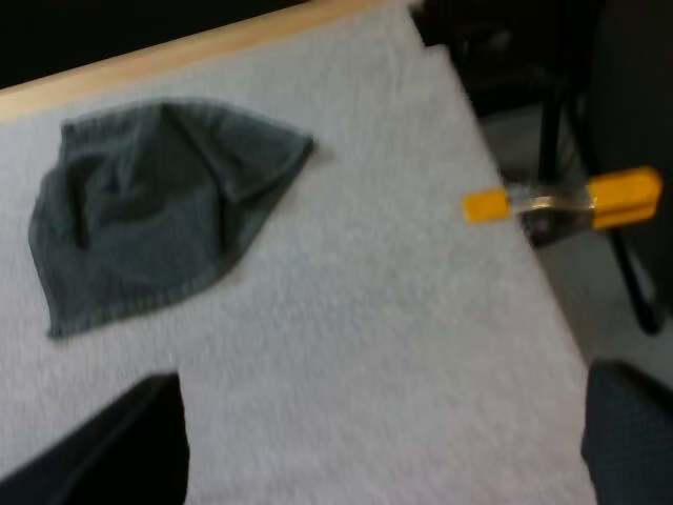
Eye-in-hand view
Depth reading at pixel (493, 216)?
0.491 m
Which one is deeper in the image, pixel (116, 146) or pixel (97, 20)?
pixel (97, 20)
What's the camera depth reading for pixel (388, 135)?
0.561 m
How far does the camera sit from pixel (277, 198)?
0.538 m
